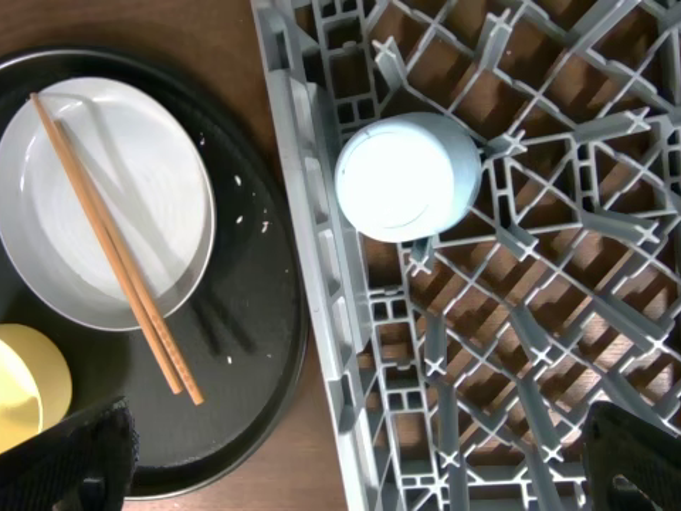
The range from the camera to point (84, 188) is 34 cm.
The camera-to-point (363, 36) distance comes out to 29 cm.
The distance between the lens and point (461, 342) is 31 cm.
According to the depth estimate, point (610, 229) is 25 cm from the camera.
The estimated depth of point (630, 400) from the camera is 28 cm.
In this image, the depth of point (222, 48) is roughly 33 cm.
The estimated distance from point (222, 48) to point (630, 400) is 36 cm.
